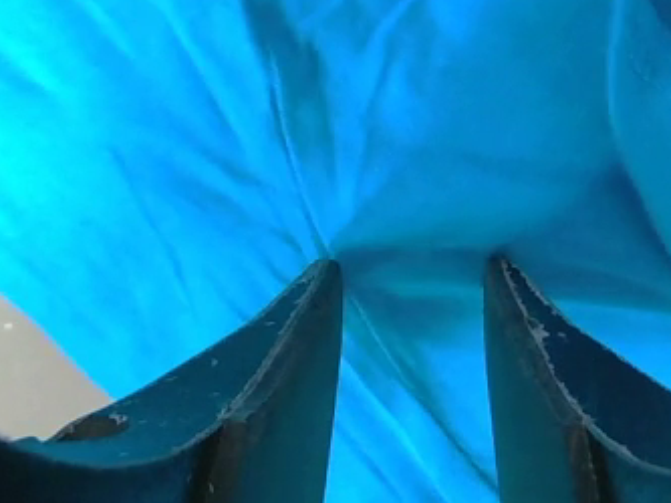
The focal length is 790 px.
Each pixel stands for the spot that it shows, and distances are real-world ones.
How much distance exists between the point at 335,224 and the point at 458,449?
0.060 meters

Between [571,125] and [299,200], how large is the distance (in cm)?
5.5

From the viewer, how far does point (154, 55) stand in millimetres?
153

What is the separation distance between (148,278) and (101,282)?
0.040ft

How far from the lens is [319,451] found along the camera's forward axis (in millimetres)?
118

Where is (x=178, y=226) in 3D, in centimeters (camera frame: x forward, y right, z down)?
(17.2, -3.3, -0.6)

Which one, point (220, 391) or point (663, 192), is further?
point (663, 192)

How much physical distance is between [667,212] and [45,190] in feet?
0.420

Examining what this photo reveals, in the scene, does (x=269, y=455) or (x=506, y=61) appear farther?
(x=506, y=61)

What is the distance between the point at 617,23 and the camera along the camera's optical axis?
0.413ft

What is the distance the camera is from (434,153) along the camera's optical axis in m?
0.144

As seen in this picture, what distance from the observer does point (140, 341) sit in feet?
0.628

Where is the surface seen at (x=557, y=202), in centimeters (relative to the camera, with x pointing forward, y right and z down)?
(14.4, 4.1, -0.9)

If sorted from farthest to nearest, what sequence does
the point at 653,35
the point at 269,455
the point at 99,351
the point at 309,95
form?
the point at 99,351 → the point at 309,95 → the point at 653,35 → the point at 269,455

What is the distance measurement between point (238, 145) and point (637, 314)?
0.085 m

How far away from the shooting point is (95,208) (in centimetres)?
17.6

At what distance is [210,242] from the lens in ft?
0.561

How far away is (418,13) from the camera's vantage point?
0.440 feet

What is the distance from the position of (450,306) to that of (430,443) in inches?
1.42

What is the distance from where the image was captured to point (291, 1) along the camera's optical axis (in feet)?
0.464

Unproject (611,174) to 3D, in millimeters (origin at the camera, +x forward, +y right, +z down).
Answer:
(140, 51, -14)

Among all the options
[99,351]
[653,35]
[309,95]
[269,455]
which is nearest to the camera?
[269,455]

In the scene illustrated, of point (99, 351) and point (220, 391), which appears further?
point (99, 351)
